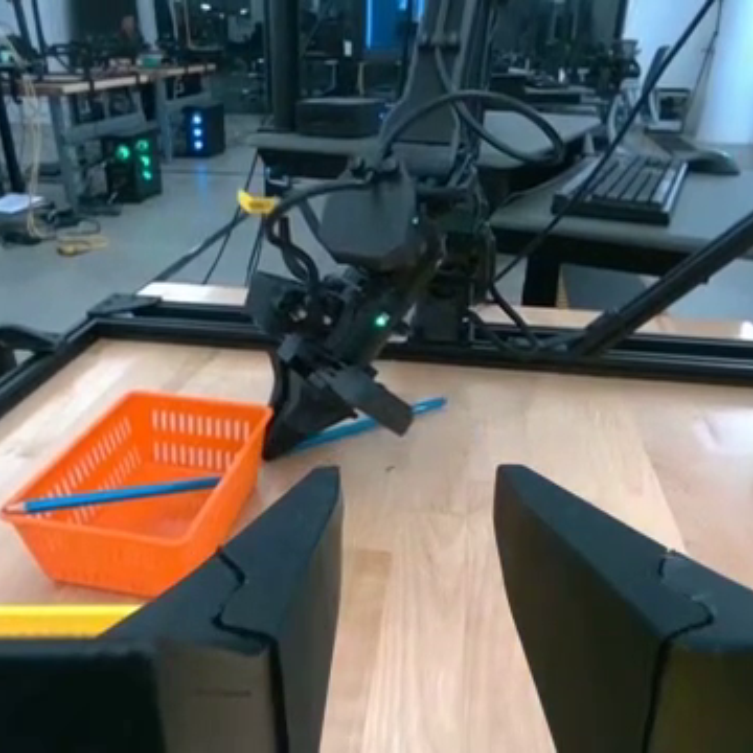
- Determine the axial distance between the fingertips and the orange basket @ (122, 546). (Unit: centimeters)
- 21.5 cm
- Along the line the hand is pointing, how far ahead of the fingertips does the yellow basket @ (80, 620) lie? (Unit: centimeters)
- 15.7 cm
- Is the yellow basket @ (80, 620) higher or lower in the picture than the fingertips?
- lower
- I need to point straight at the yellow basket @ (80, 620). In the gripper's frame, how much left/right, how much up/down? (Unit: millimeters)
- left 141 mm; down 153 mm
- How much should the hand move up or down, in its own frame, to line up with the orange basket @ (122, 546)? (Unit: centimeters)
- down 15.2 cm
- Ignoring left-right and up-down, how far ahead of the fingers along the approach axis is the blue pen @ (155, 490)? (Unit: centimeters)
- 29.0 cm
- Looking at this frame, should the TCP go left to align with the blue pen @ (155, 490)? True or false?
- true
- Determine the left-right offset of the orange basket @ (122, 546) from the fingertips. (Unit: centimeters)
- left 14.1 cm
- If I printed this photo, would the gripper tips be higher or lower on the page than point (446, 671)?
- higher
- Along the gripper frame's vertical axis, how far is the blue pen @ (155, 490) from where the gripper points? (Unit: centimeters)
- down 15.9 cm
